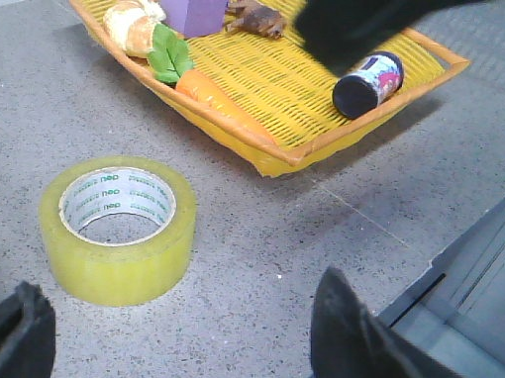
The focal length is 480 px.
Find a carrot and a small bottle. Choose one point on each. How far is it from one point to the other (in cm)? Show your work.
Carrot: pixel (217, 98), depth ≈ 46.7 cm
Small bottle: pixel (367, 84), depth ≈ 47.5 cm
Gap in the image plane ≈ 14.7 cm
Depth gap = 47.5 - 46.7 = 0.8 cm
Straight-line distance = sqrt(gap in the image plane^2 + depth gap^2) = sqrt(14.7^2 + 0.8^2) = 14.7 cm
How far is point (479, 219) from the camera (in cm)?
42.7
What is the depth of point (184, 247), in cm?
34.1
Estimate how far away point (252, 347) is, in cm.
32.4
